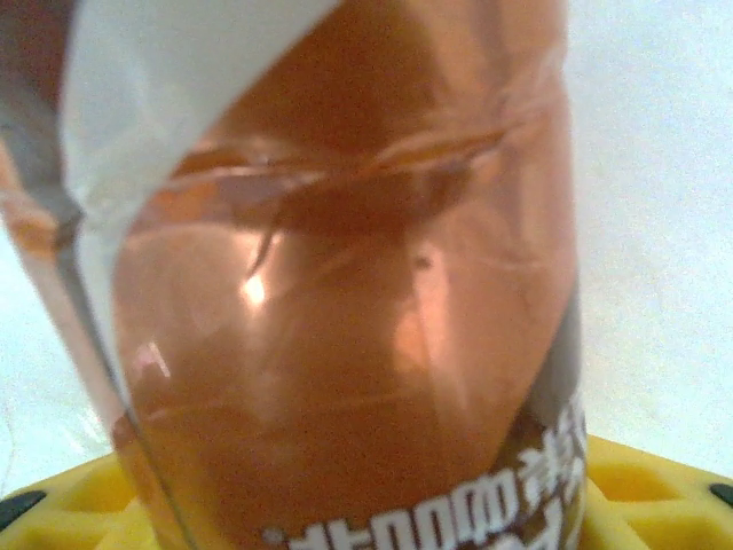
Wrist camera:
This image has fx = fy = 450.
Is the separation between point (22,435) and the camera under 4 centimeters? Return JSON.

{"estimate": false}

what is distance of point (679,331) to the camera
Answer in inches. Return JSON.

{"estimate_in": 4}

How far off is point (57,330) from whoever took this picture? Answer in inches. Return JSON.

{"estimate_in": 3}

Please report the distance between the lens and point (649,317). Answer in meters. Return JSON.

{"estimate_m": 0.10}

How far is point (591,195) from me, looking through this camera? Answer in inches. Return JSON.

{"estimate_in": 4}

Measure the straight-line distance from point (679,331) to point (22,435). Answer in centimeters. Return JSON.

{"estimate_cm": 14}

